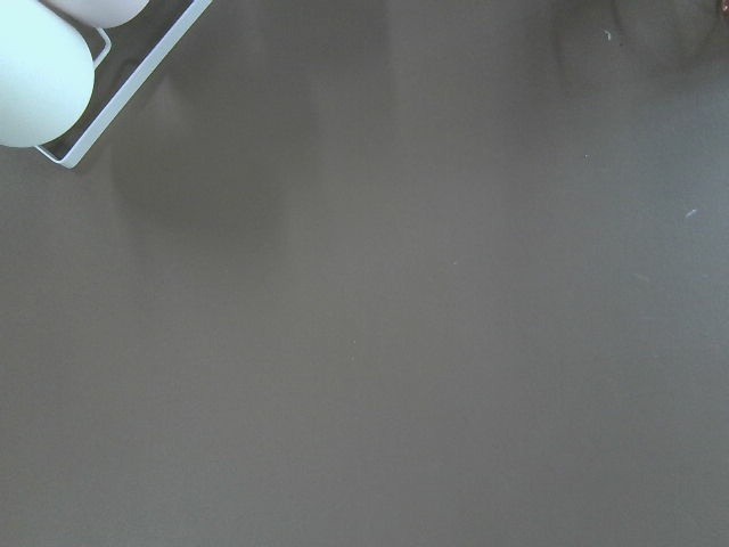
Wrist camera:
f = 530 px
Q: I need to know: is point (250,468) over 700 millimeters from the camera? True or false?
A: False.
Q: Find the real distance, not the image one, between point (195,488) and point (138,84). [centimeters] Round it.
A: Approx. 28 centimeters.
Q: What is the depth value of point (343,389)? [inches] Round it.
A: Approx. 14 inches.
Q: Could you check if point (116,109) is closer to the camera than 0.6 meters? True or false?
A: True.
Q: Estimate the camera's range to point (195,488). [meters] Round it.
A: Approx. 0.36 meters.
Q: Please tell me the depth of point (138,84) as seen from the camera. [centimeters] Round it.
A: Approx. 38 centimeters.
